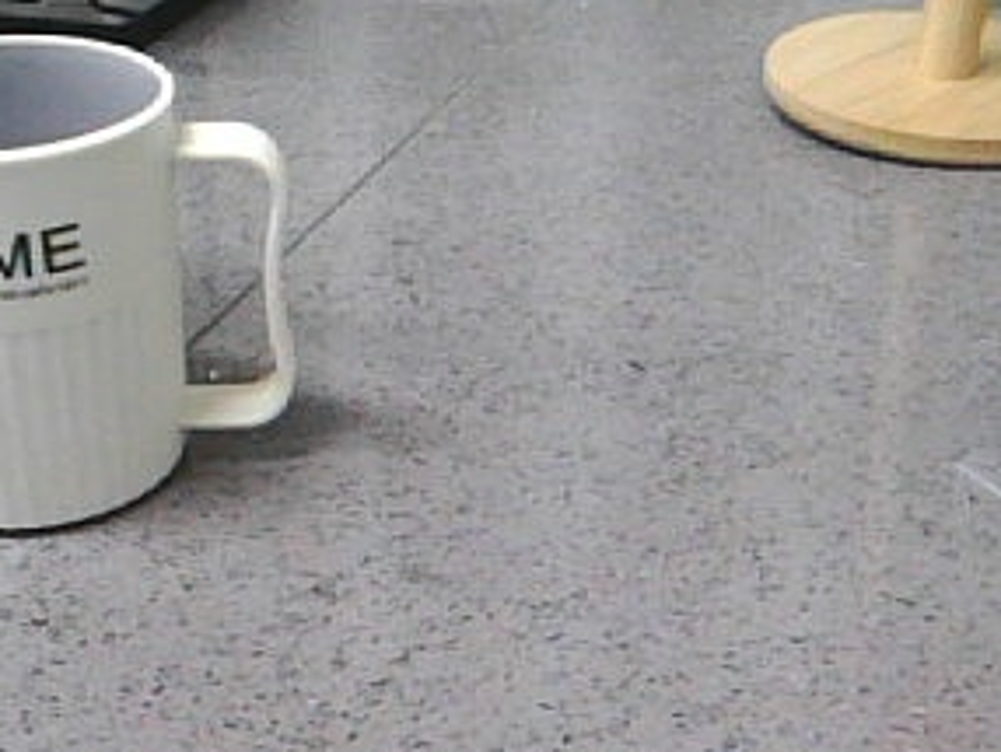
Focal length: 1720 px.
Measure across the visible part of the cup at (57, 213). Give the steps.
Actual span ≈ 11.7 cm
Opposite edges: (15, 36), (127, 505)
Apparent span = sqrt((127 - 15)^2 + (505 - 36)^2) = 482 px
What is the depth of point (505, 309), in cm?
50.5
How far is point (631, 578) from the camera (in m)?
0.39
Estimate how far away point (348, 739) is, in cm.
34.5
